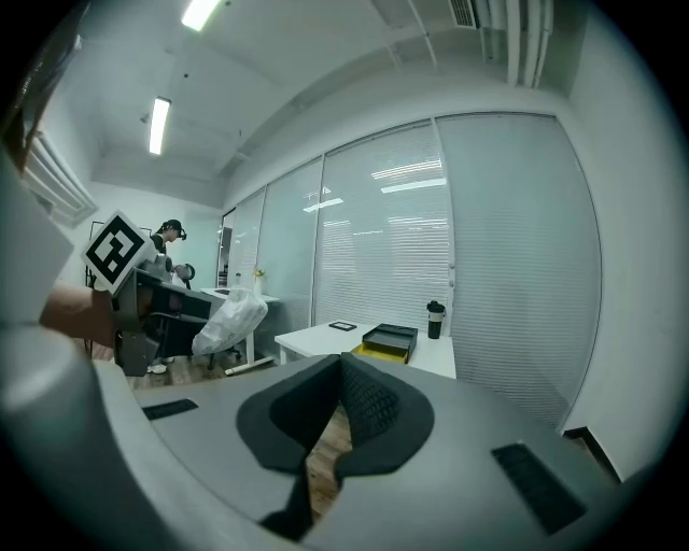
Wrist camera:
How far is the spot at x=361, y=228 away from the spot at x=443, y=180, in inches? 25.6 inches.
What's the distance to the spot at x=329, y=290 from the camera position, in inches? 51.0 inches.
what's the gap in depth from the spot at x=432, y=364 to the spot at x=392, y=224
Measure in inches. 20.7 inches.
